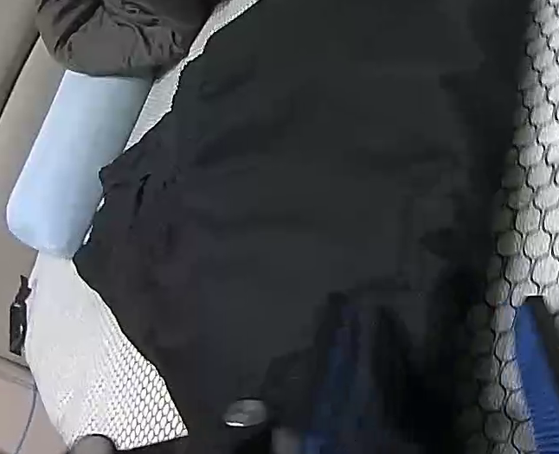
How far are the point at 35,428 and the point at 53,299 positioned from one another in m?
0.636

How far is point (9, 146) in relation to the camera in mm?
1262

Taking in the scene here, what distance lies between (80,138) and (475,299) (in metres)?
0.833

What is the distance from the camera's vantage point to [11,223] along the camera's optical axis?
965 millimetres

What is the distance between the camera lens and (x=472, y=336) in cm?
15.1

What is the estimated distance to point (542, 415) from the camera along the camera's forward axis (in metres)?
0.078

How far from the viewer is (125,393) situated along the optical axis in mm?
450

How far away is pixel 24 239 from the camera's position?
0.913 meters

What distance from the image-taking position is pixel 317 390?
0.298 feet

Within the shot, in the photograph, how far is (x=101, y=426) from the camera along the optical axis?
484 millimetres

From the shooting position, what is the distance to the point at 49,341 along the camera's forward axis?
84.6 centimetres

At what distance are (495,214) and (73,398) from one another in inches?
23.81

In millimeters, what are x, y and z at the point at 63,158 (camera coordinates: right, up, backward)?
(-380, 105, -859)

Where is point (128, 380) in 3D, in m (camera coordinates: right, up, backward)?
(-0.142, -0.136, -0.453)

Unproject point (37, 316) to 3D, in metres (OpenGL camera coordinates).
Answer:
(-0.485, -0.179, -0.955)
